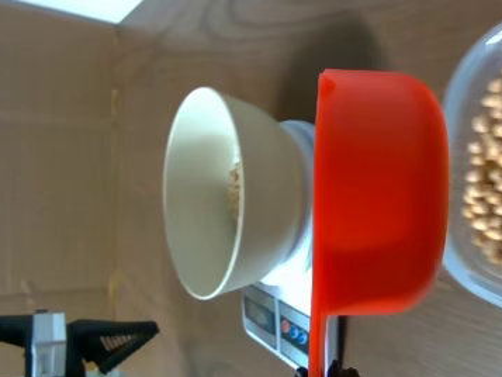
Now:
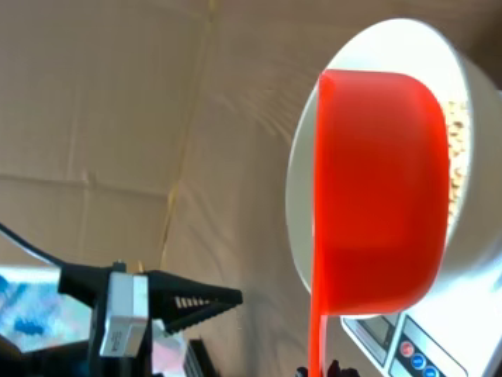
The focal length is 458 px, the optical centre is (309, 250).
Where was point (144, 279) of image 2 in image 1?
[61, 315]
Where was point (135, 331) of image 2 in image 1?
[58, 353]
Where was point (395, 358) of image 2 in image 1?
[281, 337]
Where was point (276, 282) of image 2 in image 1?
[201, 322]
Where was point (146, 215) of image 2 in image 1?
[91, 309]
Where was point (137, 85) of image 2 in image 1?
[60, 193]
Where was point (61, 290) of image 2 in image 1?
out of view
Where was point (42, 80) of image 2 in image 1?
out of view
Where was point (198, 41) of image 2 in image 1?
[109, 146]
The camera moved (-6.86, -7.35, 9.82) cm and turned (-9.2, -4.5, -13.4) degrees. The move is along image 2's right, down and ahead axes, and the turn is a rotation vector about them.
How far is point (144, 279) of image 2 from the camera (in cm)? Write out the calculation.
Match in image 1: (61, 315)
Lens distortion: small
Corrected for the turn = (61, 315) rotated by (9.2, 4.5, 13.4) degrees = (106, 188)
Parallax in y = 188 - 279 = -91 px
Pixels from centre = 188 - 250 = -62 px
Depth = (focal length × move down - pixels from centre × move ahead) / parallax = (458 × (-7.35) - (-62) × 9.82) / (-91) = (-3366.3 - (-608.84)) / (-91) = -2757.46 / (-91) = 30.3 cm
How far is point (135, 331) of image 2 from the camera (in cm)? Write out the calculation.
Match in image 1: (58, 353)
Lens distortion: small
Corrected for the turn = (58, 353) rotated by (9.2, 4.5, 13.4) degrees = (98, 223)
Parallax in y = 223 - 331 = -108 px
Pixels from centre = 223 - 250 = -27 px
Depth = (focal length × move down - pixels from centre × move ahead) / parallax = (458 × (-7.35) - (-27) × 9.82) / (-108) = (-3366.3 - (-265.14)) / (-108) = -3101.16 / (-108) = 28.7 cm
